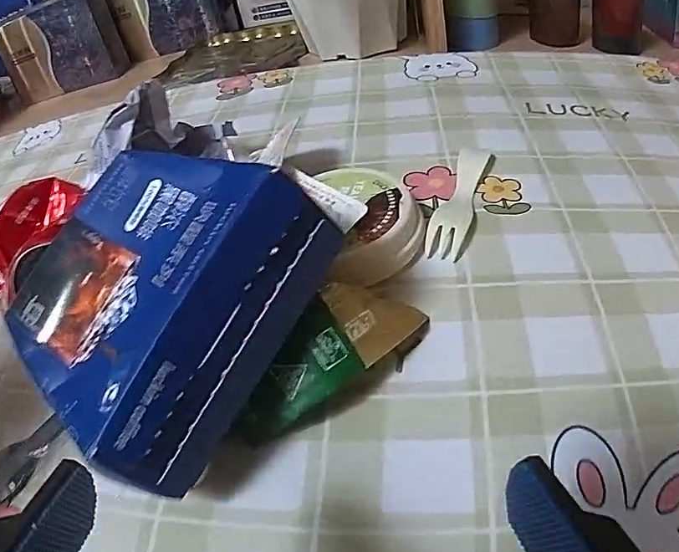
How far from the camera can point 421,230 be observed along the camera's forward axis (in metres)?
0.274

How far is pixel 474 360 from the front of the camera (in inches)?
8.70

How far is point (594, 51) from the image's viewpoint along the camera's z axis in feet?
1.797

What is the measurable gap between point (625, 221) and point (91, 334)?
0.302 metres

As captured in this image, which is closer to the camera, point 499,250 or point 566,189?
point 499,250

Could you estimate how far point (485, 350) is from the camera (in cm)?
22.4

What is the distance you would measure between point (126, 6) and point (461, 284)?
0.733 metres

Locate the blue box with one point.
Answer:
(168, 305)

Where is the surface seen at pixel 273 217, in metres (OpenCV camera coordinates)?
(-0.022, -0.020, 0.173)

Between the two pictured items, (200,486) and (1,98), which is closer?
(200,486)

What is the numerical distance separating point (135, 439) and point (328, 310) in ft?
0.297

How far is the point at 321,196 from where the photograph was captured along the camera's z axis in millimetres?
276

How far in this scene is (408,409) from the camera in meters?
0.208

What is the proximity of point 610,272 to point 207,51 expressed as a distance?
67.2 centimetres

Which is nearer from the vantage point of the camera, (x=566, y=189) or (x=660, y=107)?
(x=566, y=189)

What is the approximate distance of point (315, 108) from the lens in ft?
1.406

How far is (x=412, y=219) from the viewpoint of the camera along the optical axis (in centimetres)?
26.8

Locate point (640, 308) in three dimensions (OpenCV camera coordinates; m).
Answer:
(0.152, 0.013, 0.228)
